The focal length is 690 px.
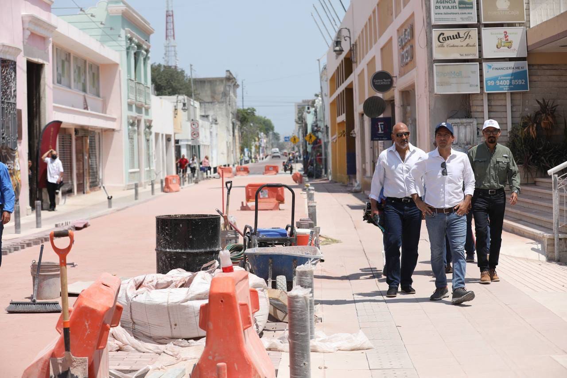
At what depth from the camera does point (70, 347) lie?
4.51m

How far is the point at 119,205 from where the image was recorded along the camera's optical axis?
24734 mm

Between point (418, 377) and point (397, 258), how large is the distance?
9.70 feet

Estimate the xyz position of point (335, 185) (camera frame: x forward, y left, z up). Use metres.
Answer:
(38.56, -2.89, 0.22)

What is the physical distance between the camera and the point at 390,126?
22.4 metres

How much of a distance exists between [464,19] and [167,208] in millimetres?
11120

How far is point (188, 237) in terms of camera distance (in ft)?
26.2

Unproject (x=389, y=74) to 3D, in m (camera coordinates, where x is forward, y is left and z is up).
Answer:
(20.94, -3.19, 3.45)

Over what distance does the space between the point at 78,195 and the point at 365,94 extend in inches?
518

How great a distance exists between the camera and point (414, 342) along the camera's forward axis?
6156 millimetres

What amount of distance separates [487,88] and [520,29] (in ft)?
5.33

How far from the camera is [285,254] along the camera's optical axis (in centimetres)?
745

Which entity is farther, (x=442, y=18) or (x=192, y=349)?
(x=442, y=18)

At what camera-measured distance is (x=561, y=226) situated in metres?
10.6

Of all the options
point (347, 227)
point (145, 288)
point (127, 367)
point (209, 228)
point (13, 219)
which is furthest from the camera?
point (13, 219)

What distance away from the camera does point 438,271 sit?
303 inches

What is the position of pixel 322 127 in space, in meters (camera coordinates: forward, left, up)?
(58.91, -3.29, 5.23)

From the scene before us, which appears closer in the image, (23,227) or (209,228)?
(209,228)

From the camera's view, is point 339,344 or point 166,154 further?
point 166,154

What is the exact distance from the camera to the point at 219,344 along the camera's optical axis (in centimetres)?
478

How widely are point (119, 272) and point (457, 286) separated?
535 cm

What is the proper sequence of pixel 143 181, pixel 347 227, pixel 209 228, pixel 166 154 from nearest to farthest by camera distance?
pixel 209 228
pixel 347 227
pixel 143 181
pixel 166 154

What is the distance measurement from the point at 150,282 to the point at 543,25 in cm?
1192
